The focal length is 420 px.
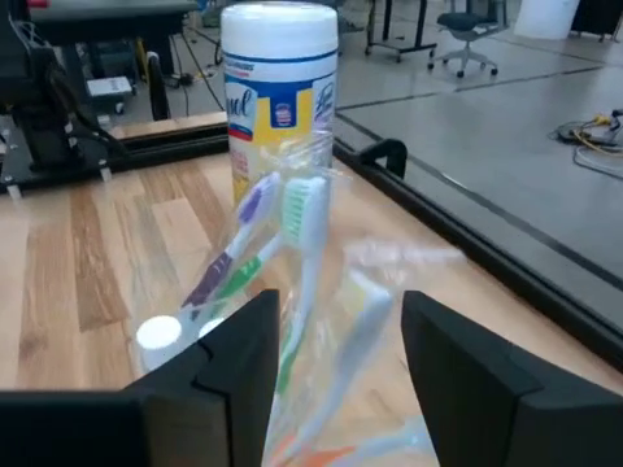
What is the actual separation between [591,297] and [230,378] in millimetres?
1996

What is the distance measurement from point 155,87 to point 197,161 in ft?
3.235

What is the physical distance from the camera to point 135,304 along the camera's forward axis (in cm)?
36.4

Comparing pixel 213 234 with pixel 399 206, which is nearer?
pixel 213 234

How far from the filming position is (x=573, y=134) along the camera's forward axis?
305.7 centimetres

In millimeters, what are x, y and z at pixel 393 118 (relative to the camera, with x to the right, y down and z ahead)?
(646, -903, 3336)

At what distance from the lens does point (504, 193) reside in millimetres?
2383

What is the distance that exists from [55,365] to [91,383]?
0.037 m

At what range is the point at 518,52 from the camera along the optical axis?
5.231 metres

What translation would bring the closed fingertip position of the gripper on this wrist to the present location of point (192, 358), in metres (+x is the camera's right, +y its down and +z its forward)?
(-0.027, 0.002, -0.041)

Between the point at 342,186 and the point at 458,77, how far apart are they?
4.337 m

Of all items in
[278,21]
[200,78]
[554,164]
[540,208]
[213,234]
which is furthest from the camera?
[200,78]

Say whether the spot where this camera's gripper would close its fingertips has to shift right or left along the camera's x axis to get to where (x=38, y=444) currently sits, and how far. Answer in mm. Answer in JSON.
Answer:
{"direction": "left", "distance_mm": 32}

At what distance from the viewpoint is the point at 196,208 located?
0.498m

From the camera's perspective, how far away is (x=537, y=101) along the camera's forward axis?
12.291ft

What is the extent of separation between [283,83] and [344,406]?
10.35 inches

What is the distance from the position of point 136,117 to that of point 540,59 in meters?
4.591

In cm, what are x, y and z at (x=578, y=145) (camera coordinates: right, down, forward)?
(185.0, -60.8, 295.3)

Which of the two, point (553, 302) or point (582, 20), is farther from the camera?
point (582, 20)

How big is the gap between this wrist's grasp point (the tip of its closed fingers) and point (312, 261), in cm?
5.5

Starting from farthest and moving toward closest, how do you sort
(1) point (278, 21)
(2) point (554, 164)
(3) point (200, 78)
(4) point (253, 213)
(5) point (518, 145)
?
(3) point (200, 78) > (5) point (518, 145) > (2) point (554, 164) > (1) point (278, 21) > (4) point (253, 213)

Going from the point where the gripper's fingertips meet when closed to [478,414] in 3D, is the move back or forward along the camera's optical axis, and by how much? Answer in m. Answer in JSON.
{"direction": "back", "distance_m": 0.040}

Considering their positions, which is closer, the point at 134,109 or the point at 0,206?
the point at 0,206

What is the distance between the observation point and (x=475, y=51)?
5.085m

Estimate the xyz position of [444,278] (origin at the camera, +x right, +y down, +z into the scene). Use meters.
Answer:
(0.126, 0.042, 0.402)

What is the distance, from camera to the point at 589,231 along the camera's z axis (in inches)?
81.96

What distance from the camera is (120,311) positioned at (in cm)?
35.6
